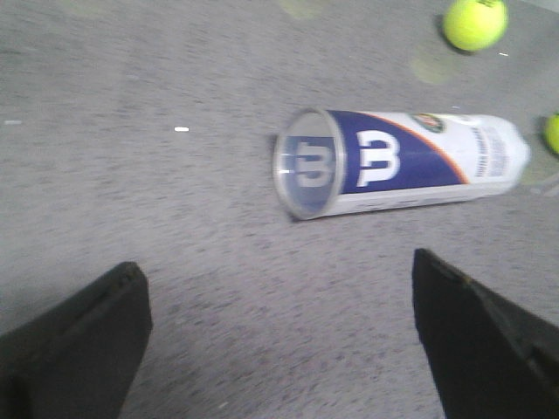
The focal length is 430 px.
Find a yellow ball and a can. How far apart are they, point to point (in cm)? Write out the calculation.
Yellow ball: pixel (474, 24), depth ≈ 50.1 cm
Can: pixel (344, 161), depth ≈ 26.0 cm
Gap in the image plane ≈ 25.6 cm
Depth gap = 50.1 - 26.0 = 24.1 cm
Distance = √(gap in the image plane² + depth gap²) = √(25.6² + 24.1²) = 35.2 cm
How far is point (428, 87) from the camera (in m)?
0.47
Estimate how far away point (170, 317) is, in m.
0.24
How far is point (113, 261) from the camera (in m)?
0.24
